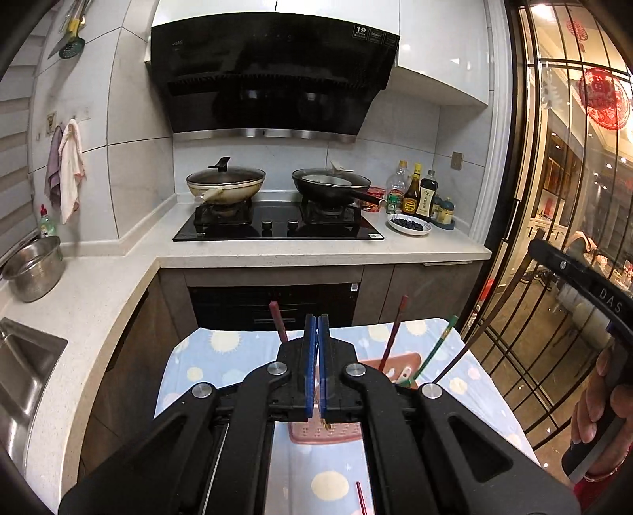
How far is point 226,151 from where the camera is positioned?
1049 mm

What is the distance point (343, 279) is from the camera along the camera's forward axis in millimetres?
813

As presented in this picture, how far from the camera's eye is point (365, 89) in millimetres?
809

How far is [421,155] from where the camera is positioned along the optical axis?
124.3 centimetres

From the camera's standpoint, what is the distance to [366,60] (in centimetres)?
64.6

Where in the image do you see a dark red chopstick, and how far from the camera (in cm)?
[395, 332], 29.6 cm

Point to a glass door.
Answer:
[573, 198]

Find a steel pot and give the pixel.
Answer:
(33,269)

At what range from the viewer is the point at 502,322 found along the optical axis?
93.6 centimetres

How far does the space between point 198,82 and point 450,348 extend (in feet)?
3.893

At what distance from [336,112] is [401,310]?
3.151 feet

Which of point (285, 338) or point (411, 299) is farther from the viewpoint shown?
point (411, 299)

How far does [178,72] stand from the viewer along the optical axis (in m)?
0.570

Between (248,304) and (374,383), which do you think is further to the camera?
(248,304)

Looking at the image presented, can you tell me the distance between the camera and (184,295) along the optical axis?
2.374 feet

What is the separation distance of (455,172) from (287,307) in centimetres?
107.5

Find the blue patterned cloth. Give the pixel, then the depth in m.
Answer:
[221, 356], 0.426 m

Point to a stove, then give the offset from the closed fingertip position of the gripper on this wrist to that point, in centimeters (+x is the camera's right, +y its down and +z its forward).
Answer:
(277, 226), offset (-14.8, -15.0, 76.2)

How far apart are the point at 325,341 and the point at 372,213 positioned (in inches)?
43.77

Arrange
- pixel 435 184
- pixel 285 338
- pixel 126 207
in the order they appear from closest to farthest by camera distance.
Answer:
1. pixel 285 338
2. pixel 126 207
3. pixel 435 184

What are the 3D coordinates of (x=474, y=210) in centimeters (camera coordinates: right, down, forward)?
(75.8, -22.2, 98.1)

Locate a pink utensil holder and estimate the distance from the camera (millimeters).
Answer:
(389, 366), 317 millimeters

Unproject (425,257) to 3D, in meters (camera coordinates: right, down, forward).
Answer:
(0.392, 0.001, 0.824)
